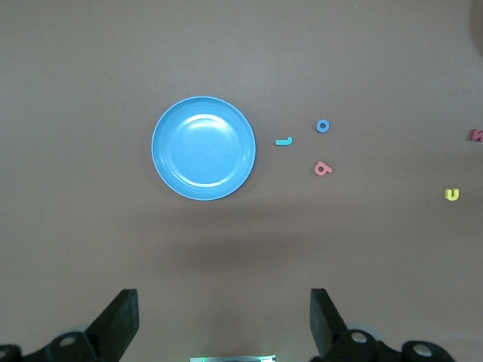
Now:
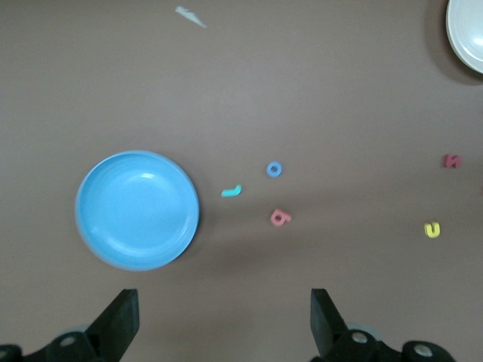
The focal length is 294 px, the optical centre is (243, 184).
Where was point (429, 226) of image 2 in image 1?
[449, 191]
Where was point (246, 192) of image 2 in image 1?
[296, 143]
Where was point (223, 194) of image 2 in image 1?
[276, 143]
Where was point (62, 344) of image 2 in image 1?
on the gripper
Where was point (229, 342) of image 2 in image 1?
[264, 273]
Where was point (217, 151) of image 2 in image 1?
[276, 105]
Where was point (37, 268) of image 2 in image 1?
[109, 190]
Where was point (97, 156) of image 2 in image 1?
[172, 98]
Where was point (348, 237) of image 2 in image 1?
[378, 193]
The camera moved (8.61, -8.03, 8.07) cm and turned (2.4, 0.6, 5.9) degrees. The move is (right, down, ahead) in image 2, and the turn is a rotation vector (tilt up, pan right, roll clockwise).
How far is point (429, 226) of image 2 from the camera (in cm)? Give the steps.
Same point in image 1: (449, 191)
Lens distortion: small
Corrected for the turn = (449, 191) rotated by (-2.4, -0.6, -5.9) degrees = (445, 182)
Parallax in y = 182 - 226 = -44 px
Pixels from centre = 182 - 184 = -2 px
Depth = (focal length * move down - pixels from centre * move ahead) / parallax = (294 * (-8.03) - (-2) * 8.07) / (-44) = (-2360.82 - (-16.14)) / (-44) = -2344.68 / (-44) = 53.3 cm
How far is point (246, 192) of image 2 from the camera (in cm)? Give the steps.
Same point in image 1: (296, 143)
Lens distortion: small
Corrected for the turn = (296, 143) rotated by (-2.4, -0.6, -5.9) degrees = (289, 151)
Parallax in x = 289 - 246 = 43 px
Pixels from centre = 289 - 243 = 46 px
Depth = (focal length * move right - pixels from centre * move ahead) / parallax = (294 * 8.61 - 46 * 8.07) / 43 = (2531.34 - 371.22) / 43 = 2160.12 / 43 = 50.2 cm
